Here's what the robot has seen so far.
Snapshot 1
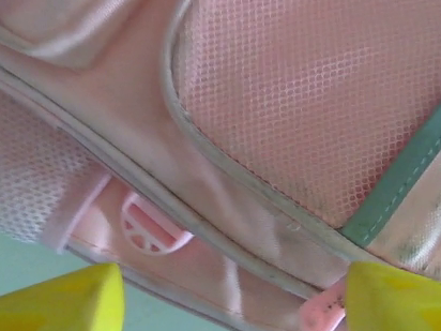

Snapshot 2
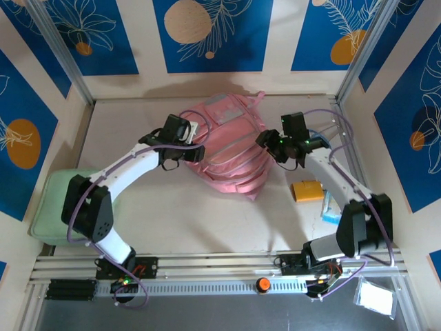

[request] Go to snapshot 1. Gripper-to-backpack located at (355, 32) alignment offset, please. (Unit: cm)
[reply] 3.9 right, 3.9 up
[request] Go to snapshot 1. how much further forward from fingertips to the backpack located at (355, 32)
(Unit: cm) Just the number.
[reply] 6.7
